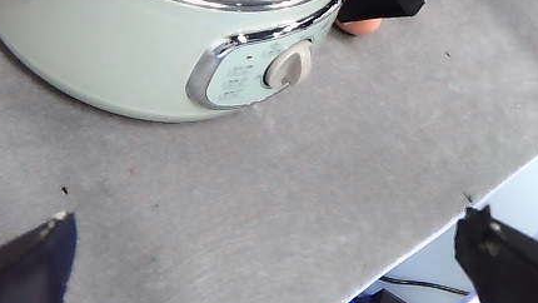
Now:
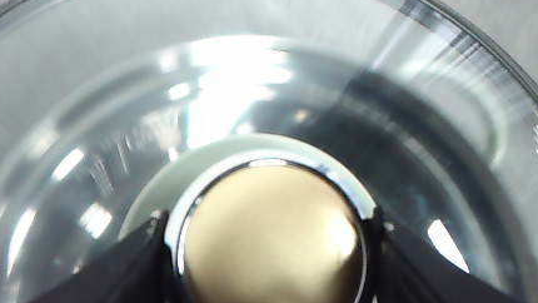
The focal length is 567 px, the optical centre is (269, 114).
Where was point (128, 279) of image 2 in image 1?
on the gripper
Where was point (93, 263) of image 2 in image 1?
on the gripper
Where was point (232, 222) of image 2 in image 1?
out of view
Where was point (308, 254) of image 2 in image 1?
out of view
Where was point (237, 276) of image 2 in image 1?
out of view
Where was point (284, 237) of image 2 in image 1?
out of view
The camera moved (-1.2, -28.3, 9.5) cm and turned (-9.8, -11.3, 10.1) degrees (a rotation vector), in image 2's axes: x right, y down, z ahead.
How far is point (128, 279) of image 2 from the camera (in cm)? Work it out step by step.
Match in image 1: it moves with the camera, so can't triangulate
Estimated depth ~ 9.6 cm
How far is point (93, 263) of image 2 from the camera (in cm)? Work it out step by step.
Match in image 1: it moves with the camera, so can't triangulate
Estimated depth ~ 10.2 cm
